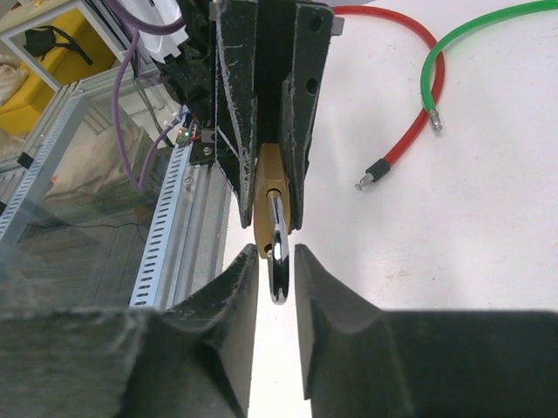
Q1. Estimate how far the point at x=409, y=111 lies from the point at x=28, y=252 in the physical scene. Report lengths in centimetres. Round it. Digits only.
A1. 67

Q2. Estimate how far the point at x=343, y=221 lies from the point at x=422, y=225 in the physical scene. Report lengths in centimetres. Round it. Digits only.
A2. 8

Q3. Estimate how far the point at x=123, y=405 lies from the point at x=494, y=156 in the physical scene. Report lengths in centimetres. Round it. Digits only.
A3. 43

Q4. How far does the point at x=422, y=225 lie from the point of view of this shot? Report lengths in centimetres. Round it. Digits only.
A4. 35

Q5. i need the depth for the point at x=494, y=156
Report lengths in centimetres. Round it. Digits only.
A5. 37

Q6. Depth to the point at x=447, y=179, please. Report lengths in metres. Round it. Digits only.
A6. 0.37

